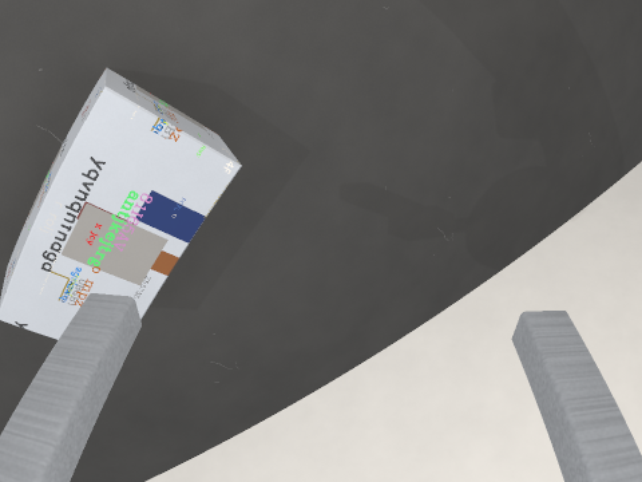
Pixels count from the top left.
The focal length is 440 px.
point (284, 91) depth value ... 19.9 cm
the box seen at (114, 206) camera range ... 15.0 cm
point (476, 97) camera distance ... 25.2 cm
